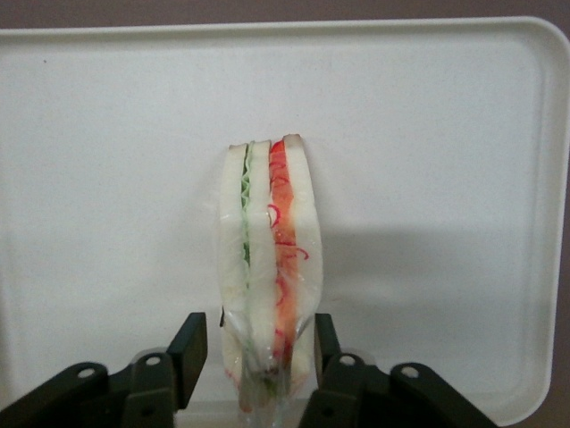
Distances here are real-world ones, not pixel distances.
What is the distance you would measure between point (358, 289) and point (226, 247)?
0.112 m

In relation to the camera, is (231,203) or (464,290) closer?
(231,203)

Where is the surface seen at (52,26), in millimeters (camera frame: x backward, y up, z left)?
(-215, 115, 143)

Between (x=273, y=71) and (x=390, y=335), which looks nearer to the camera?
(x=273, y=71)

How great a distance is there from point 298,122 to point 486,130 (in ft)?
0.396

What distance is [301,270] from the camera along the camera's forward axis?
155 mm

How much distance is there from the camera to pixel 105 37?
0.701 feet

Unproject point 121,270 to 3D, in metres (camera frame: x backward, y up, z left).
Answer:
(-0.231, -0.038, 0.110)

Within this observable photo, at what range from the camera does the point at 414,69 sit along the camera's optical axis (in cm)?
21.7

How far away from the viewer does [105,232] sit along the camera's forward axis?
0.748ft

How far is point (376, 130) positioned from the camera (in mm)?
221

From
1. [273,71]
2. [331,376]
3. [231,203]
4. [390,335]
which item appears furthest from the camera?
[390,335]

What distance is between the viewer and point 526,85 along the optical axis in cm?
21.8

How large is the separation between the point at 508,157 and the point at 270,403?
20.6 cm

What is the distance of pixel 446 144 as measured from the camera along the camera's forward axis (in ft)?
0.728

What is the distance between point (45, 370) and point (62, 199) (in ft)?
0.397

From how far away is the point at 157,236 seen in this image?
22.9cm

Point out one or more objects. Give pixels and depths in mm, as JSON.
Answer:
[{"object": "cream tray", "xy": [428, 134], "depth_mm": 221}, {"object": "sandwich", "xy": [267, 258], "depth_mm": 155}]
